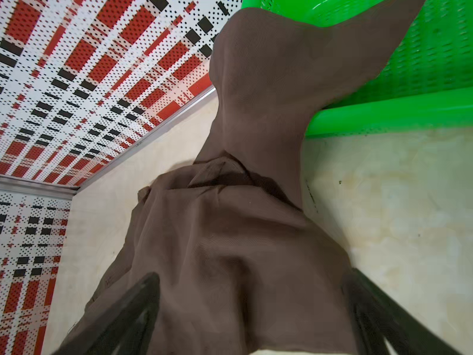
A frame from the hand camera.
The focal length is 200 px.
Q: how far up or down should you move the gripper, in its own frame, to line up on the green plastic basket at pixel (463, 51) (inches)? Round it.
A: 4 inches up
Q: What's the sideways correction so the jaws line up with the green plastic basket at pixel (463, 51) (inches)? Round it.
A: 8 inches to the right
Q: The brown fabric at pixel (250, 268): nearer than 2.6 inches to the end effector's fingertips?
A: No
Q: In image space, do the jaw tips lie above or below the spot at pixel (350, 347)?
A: Above
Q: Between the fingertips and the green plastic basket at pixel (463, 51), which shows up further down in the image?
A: The fingertips
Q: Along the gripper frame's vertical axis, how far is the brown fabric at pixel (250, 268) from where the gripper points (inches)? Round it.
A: 3 inches down
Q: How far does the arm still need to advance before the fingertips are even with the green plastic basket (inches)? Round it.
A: 6 inches
